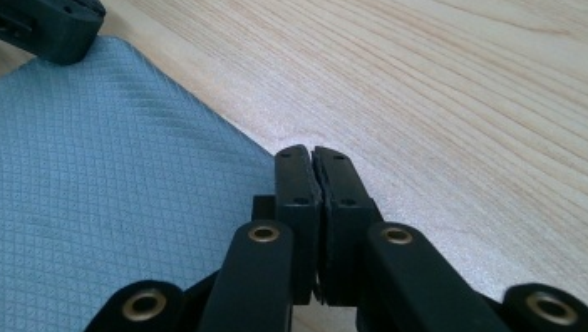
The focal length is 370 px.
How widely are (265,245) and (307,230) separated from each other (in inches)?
0.46

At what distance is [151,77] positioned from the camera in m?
0.131

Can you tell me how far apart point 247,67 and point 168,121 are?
36 mm

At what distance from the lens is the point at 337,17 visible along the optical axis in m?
0.149

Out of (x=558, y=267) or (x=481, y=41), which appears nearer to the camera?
(x=558, y=267)

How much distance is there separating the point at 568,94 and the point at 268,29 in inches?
4.44

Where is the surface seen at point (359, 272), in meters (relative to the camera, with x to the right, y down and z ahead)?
(0.013, 0.021, 0.074)

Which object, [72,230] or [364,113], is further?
[364,113]

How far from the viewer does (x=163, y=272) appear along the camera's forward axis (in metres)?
0.103

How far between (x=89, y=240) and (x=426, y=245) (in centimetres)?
9.6

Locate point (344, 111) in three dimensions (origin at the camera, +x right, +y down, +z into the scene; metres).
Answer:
(0.018, -0.019, 0.129)

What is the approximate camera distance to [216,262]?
0.104 m

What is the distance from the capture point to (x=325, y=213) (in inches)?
3.05

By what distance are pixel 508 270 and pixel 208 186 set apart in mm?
92

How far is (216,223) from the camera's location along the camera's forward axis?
11.0 cm

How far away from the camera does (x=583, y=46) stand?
0.466ft

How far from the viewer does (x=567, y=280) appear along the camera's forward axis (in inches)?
4.13

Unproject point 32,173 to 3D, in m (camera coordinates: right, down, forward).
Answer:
(-0.087, 0.003, 0.117)

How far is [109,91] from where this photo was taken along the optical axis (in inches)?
5.06

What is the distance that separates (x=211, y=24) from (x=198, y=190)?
0.243 feet

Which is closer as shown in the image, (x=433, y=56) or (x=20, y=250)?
(x=20, y=250)
